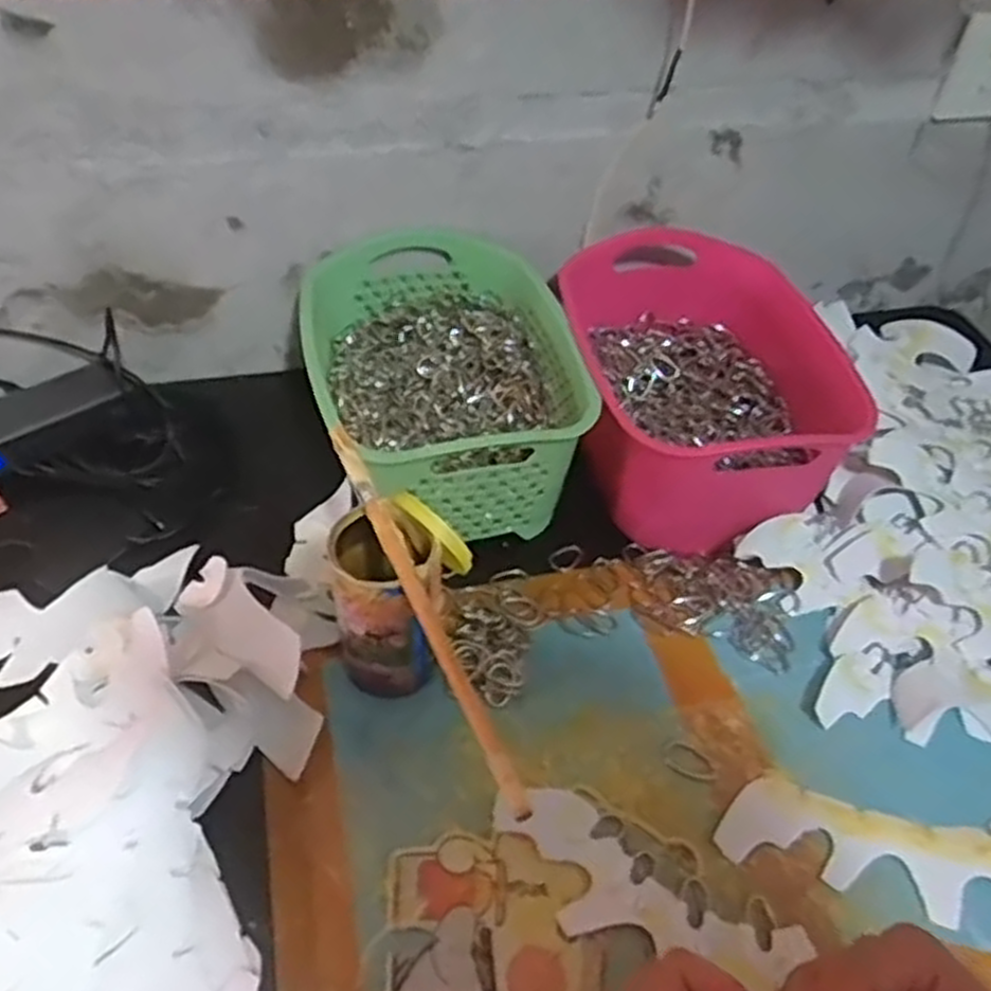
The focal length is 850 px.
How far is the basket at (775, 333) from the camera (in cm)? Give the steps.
Edge pixels: (638, 229), (771, 518)
Physical size across the line of sight ≈ 25.9 cm
Apparent size = √((771 − 638)² + (518 − 229)²) = 318 px
Depth = focal length × physical size / apparent size = 850 × 25.9 / 318 = 69.2 cm
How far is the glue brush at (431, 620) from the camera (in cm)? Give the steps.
Edge pixels: (336, 424), (525, 819)
Physical size across the line of sight ≈ 23.5 cm
Apparent size = √((525 − 336)² + (819 − 424)²) = 438 px
Depth = focal length × physical size / apparent size = 850 × 23.5 / 438 = 45.6 cm
